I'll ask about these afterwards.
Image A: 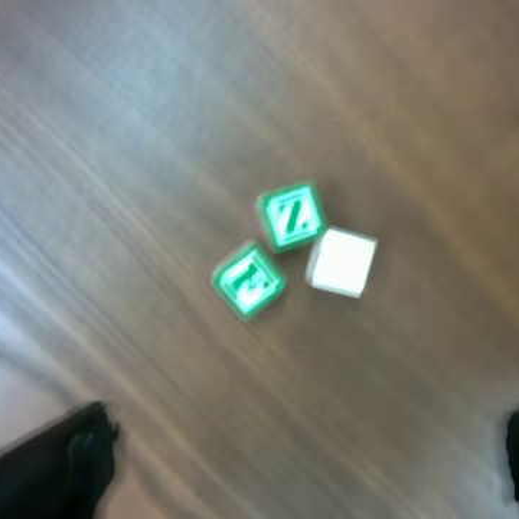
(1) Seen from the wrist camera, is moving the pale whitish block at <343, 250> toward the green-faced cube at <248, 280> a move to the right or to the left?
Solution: left
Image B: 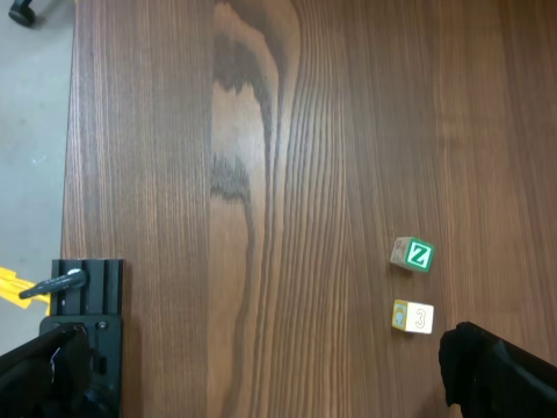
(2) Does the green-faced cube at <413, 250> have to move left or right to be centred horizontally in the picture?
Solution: left
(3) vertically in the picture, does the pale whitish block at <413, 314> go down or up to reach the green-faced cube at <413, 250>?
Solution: up
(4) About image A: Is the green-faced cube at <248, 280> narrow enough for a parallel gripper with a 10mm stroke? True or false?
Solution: False
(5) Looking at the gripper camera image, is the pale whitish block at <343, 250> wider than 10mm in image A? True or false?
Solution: True
